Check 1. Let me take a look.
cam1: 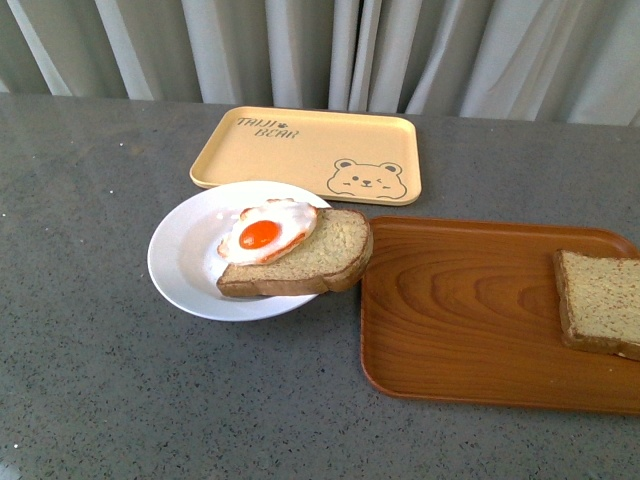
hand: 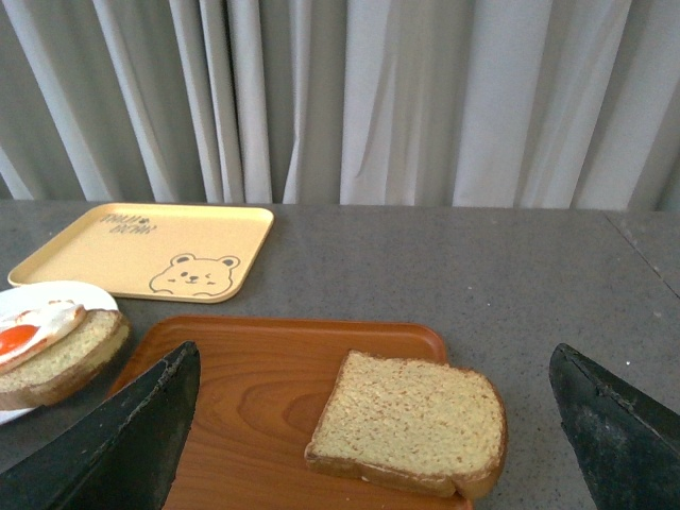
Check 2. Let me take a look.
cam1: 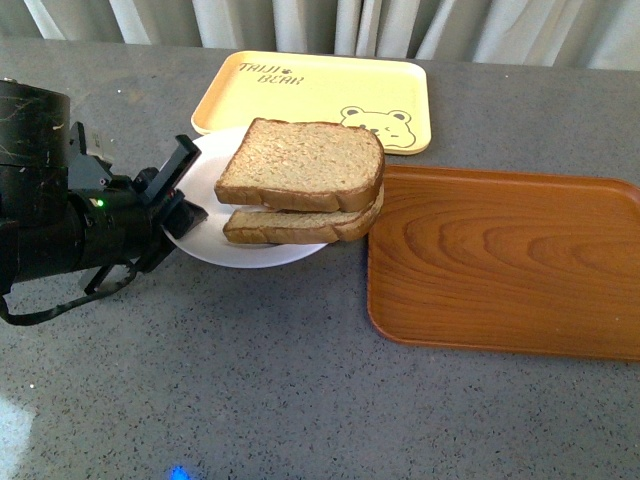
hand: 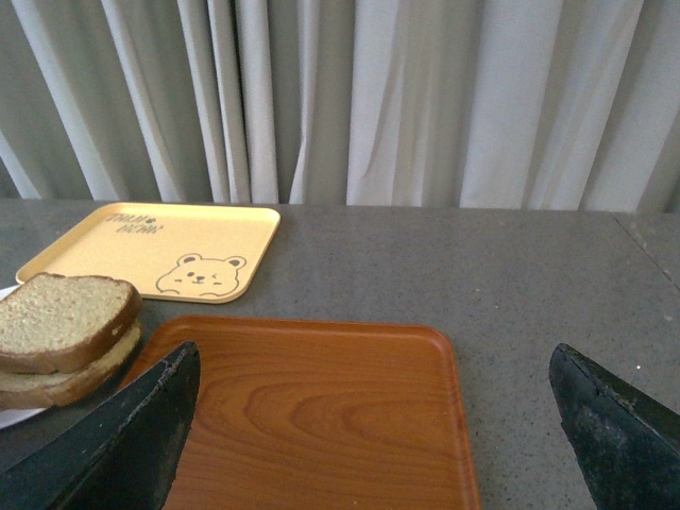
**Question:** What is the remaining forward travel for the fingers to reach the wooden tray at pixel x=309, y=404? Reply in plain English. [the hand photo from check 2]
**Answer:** 18.5 centimetres ahead.

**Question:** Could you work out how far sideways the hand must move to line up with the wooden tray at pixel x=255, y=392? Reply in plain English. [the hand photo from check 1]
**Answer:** 8.7 centimetres left, roughly.

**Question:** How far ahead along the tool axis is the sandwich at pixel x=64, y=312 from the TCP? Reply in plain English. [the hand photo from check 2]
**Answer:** Close to 22.2 centimetres.

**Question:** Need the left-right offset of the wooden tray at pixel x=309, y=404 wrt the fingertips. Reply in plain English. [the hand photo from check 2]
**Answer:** Approximately 3.6 centimetres left.

